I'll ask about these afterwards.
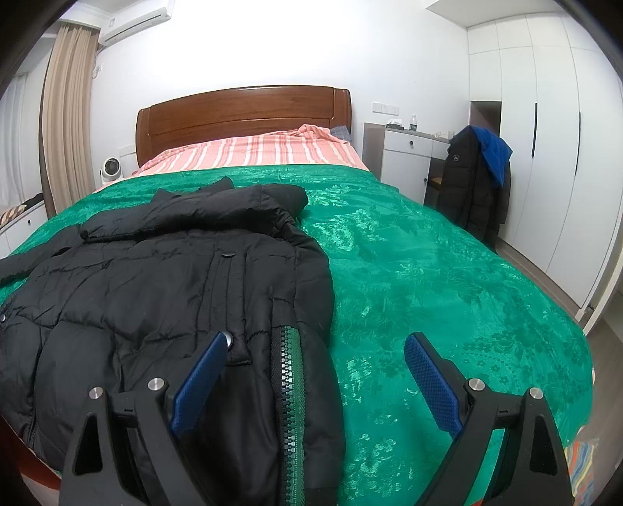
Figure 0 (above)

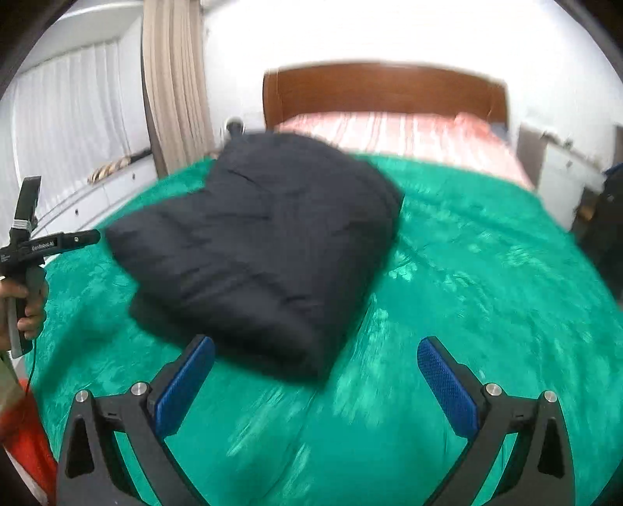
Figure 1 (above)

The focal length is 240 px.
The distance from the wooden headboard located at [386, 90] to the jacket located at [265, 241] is 1.74 meters.
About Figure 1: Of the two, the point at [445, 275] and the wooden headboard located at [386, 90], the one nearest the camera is the point at [445, 275].
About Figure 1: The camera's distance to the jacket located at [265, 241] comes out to 0.24 meters.
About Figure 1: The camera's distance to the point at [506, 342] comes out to 0.22 meters.
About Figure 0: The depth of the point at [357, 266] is 0.32 meters.
